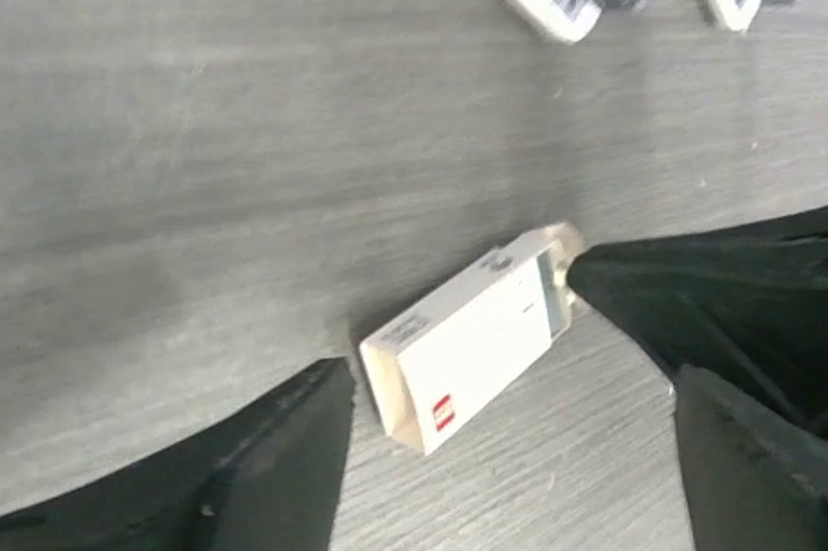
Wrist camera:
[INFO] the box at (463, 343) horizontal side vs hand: left
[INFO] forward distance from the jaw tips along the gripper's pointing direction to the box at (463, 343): 0.04 m
